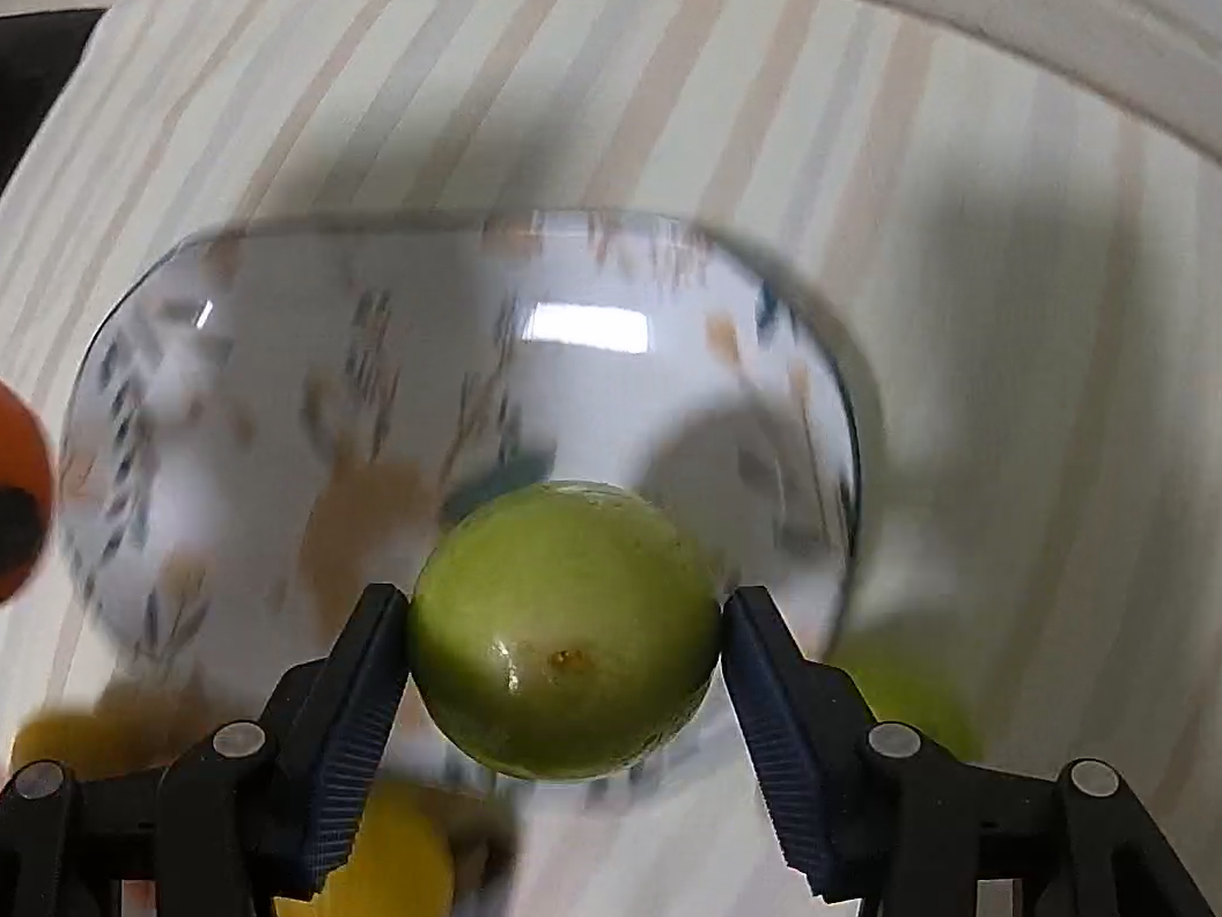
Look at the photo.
### need width of the green fruit at (565, 625)
1.9 inches.

### Looking at this photo, is the green fruit at (565, 625) or the oval patterned plate farther from where the picture was taken?
The oval patterned plate.

